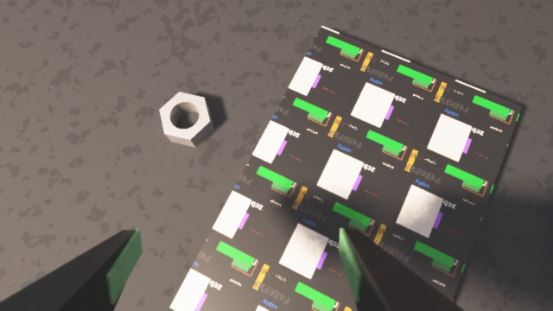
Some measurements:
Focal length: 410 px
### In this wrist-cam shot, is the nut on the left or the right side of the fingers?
Left, judging by the image.

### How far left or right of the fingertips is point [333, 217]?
Around 5.3 cm right.

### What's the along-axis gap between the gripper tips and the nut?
Roughly 14.0 cm.

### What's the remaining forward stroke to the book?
The book: 9.9 cm.

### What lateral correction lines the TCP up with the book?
That's 6.8 cm right.

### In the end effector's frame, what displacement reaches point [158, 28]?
Head 7.4 cm left, 8.4 cm up and 18.9 cm forward.

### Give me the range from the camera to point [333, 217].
About 25.7 cm from the camera.

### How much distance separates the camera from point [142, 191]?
The camera is 28.3 cm from point [142, 191].

